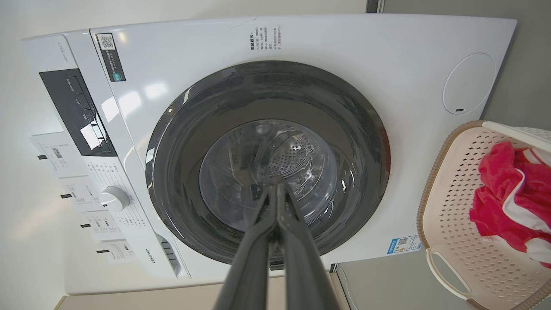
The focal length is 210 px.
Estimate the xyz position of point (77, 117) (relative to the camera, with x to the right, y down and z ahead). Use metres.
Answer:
(-0.360, -0.068, 0.374)

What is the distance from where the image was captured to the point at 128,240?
548 millimetres

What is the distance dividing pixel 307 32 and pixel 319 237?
44.6 cm

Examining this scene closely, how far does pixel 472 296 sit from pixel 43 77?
833 millimetres

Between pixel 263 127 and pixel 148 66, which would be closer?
pixel 148 66

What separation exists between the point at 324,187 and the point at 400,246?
319 millimetres

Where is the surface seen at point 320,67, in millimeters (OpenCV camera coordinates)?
(69, -133, 323)

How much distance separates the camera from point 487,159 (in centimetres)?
34.3

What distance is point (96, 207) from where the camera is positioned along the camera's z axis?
51.9 centimetres

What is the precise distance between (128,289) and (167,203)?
2.001 feet

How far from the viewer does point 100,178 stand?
1.454 ft

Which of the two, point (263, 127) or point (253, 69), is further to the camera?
point (263, 127)

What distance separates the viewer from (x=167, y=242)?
549mm

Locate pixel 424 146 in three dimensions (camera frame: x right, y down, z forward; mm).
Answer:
(295, -16, 413)

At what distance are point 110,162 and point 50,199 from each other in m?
0.284

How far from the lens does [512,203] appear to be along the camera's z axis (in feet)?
0.962

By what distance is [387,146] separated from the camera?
384 millimetres

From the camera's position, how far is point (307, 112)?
352 millimetres

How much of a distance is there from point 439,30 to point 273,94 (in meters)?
0.265

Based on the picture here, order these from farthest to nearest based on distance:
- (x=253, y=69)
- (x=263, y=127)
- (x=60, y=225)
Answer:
1. (x=60, y=225)
2. (x=263, y=127)
3. (x=253, y=69)

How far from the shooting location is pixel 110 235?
57.4 cm

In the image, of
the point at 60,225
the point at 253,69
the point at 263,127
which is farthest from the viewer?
the point at 60,225
